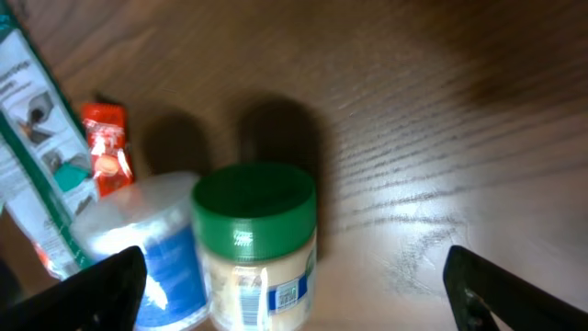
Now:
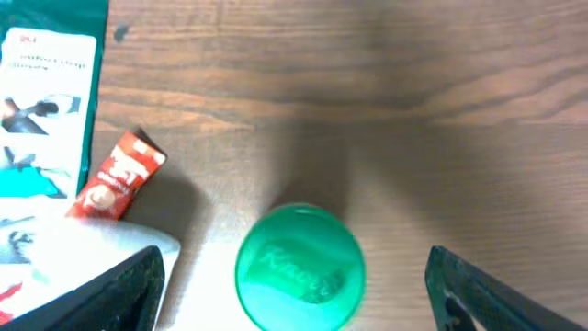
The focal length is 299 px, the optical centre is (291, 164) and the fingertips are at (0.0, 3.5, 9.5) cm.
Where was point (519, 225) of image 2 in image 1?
out of view
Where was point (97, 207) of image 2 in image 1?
[110, 175]
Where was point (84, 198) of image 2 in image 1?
[97, 172]
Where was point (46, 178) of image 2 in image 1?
[74, 169]
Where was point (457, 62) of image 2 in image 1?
out of view
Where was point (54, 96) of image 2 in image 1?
[32, 102]
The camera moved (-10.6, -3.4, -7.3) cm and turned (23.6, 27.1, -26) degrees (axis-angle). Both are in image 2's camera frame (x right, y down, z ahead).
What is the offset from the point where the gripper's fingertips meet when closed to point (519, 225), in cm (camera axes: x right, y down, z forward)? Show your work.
Same point in image 1: out of view, so can't triangulate
Estimated depth ≈ 23.0 cm
Right of the camera ≈ 17.8 cm
Down from the camera ≈ 4.8 cm
From the fingertips = (right, down, depth) - fingertips = (17.8, 4.8, 23.0) - (0.0, 3.5, 9.5) = (17.8, 1.3, 13.5) cm
Between the fingers? no
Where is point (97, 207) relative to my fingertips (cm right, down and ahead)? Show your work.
Same point in image 1: (110, 175)
Lens distortion: small
With the camera's turn undone = (110, 175) rotated by (-23.6, -27.1, 26) degrees = (-220, 162)
Disparity in x = -220 - 97 = -317 px
Pixels from centre = -220 - 291 = -511 px
Depth = (focal length × move right - pixels from centre × move ahead) / disparity = (299 × (-10.6) - (-511) × (-7.3)) / (-317) = (-3169.4 - 3730.3) / (-317) = -6899.7 / (-317) = 21.8 cm
Right of the camera ≈ -14.3 cm
Down from the camera ≈ 3.2 cm
From the fingertips = (right, down, depth) - fingertips = (-14.3, 3.2, 21.8) - (0.0, 3.5, 9.5) = (-14.3, -0.3, 12.3) cm
Between the fingers? no
